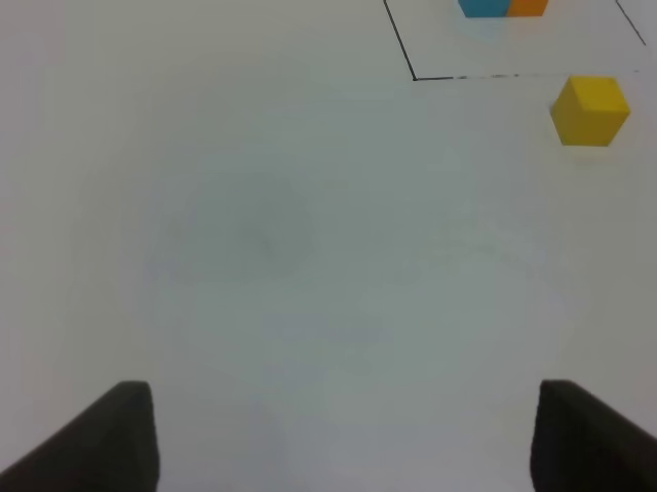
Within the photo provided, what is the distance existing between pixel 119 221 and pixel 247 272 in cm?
9.0

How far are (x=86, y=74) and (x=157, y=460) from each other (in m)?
0.43

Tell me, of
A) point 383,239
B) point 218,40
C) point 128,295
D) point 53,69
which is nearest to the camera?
point 128,295

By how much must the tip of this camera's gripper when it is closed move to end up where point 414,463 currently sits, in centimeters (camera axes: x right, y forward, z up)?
(4.0, 21.3, -8.5)

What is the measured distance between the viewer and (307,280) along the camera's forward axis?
15.62 inches

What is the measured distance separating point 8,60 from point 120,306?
0.24 metres

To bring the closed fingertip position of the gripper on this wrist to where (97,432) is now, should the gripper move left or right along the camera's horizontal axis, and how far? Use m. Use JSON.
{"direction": "left", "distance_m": 0.040}

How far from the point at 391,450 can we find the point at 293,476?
0.181 feet

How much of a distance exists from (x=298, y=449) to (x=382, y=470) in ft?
0.15

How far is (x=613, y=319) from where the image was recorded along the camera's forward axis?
1.342 feet

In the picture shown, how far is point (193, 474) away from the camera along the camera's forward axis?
1.046ft

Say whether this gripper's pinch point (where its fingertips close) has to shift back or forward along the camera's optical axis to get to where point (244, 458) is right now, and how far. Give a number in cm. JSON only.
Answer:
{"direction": "forward", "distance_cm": 20.3}

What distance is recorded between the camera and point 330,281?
1.308ft

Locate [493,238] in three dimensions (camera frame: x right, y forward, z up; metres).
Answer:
(0.112, 0.437, 0.008)

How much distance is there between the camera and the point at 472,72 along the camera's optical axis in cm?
54.4

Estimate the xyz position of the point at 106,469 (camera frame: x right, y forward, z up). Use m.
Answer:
(-0.035, 0.097, -0.034)

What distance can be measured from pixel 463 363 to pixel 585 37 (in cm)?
38.4

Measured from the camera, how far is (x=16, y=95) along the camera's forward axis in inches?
18.00

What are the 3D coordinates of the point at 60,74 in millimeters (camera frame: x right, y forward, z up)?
(-207, 476, 133)

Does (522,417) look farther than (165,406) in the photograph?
Yes

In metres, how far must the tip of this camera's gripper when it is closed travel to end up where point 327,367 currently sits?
0.24

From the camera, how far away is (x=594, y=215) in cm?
46.2

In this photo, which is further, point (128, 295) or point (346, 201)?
point (346, 201)

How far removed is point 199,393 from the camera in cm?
34.4

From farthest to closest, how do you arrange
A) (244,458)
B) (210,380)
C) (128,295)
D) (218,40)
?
(218,40) > (128,295) > (210,380) > (244,458)

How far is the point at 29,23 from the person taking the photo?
19.94 inches

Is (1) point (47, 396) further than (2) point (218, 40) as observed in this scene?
No
